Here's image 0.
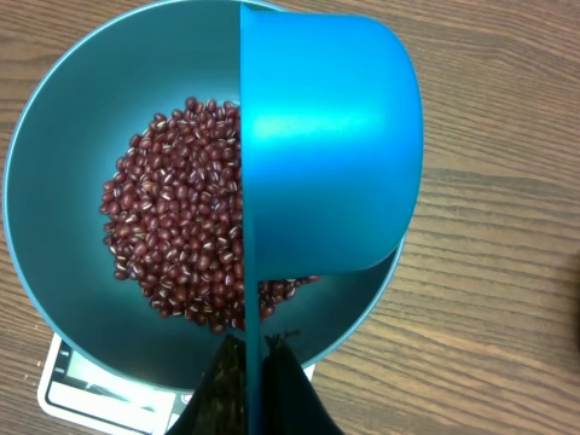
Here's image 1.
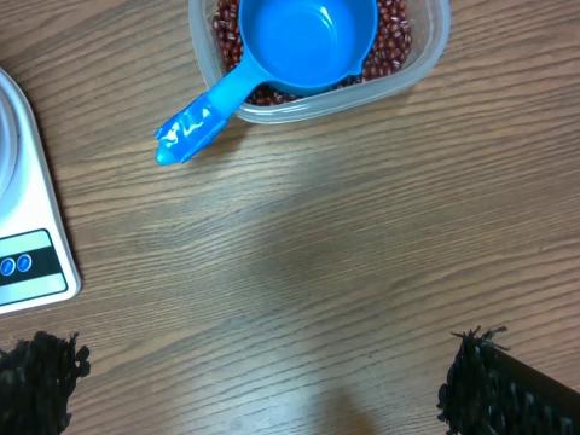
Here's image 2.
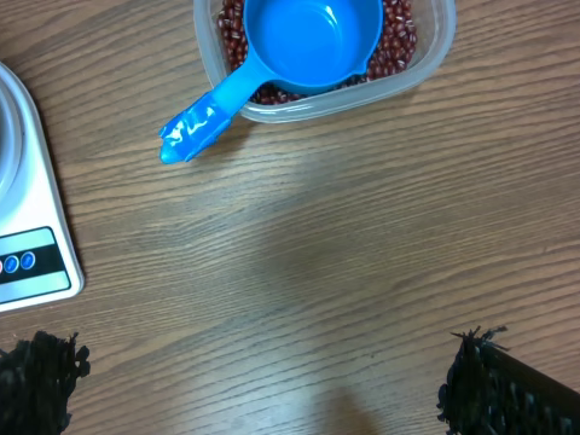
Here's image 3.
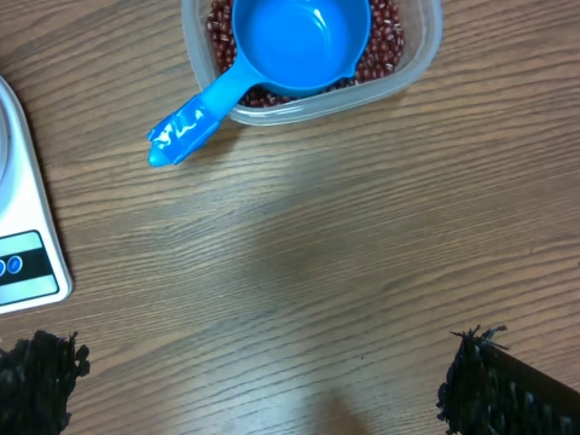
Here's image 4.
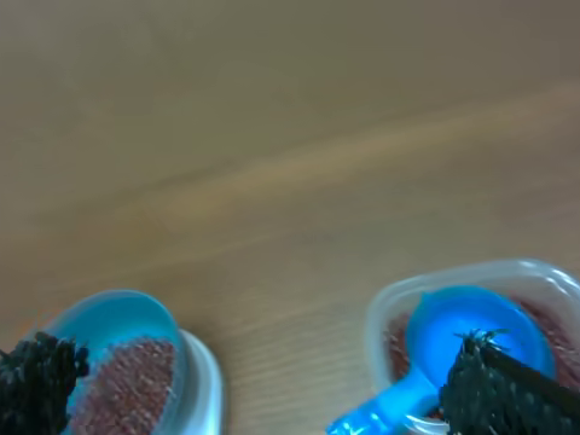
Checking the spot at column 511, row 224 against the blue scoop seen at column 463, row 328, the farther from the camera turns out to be the spot at column 511, row 224.
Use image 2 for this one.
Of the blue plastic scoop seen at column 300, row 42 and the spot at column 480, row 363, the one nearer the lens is the spot at column 480, row 363.
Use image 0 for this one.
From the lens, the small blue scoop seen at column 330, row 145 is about 92 mm away.
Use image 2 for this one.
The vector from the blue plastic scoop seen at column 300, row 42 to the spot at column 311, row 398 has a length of 285 mm.
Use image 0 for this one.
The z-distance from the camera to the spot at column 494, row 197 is 277 mm.
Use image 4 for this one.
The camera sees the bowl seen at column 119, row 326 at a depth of 391 mm.
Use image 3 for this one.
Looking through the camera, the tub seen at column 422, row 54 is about 251 mm away.
